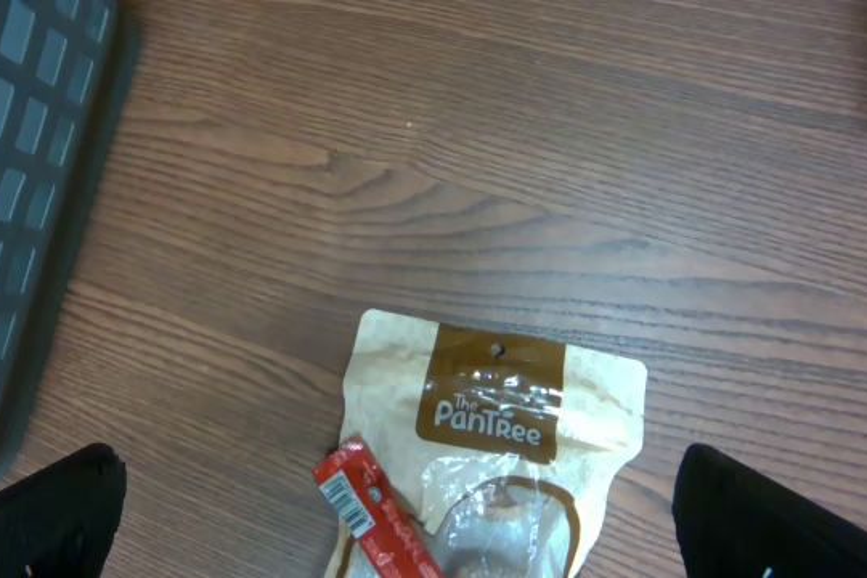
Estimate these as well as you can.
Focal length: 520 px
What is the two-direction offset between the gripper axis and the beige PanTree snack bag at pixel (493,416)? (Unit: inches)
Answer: Right by 2.2 inches, down by 4.3 inches
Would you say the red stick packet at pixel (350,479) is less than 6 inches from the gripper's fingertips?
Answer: No
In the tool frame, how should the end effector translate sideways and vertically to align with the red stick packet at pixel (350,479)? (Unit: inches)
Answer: Left by 0.8 inches, down by 5.5 inches
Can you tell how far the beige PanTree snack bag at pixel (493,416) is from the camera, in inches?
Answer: ~10.8 inches
